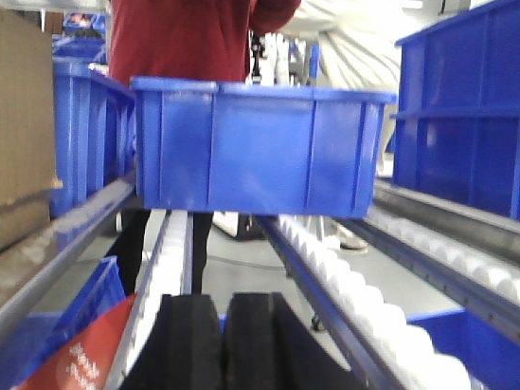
Given a maximum jaw aperture of 10 cm, is the blue crate at 226,146 too wide to be grasped between the jaws? Return a boolean. -> true
How should the conveyor at 321,275 be displaced, using the camera's left/right, up/down and forward/back directions, so that it sits where the blue bin at 457,119 is? Give it in cm. -> 31.2 cm right / 20.5 cm up / 37.0 cm forward
Taking the conveyor at 321,275 as the fixed target, in which direction, right or left, must the blue crate at 226,146 travel within the frame? -> right
If someone dragged the blue crate at 226,146 to the conveyor at 321,275, would that drag bring the object closer to the camera or farther from it? -> closer
Given the blue crate at 226,146, is the conveyor at 321,275 down or up from it in the picture? -> down
